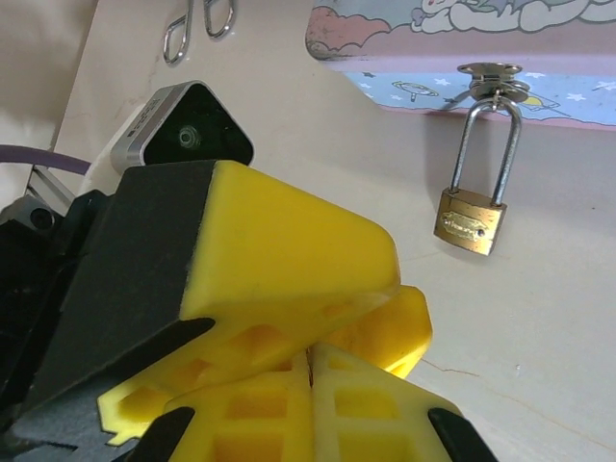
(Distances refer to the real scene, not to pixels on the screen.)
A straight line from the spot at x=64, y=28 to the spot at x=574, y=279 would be 0.675 m long.
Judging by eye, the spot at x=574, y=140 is 0.176 m from the camera.
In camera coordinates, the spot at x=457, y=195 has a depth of 0.186 m.
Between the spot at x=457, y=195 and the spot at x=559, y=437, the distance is 0.118 m.
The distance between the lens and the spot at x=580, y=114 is 0.161 m.
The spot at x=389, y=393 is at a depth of 0.070 m.
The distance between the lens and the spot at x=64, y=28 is 0.539 m.
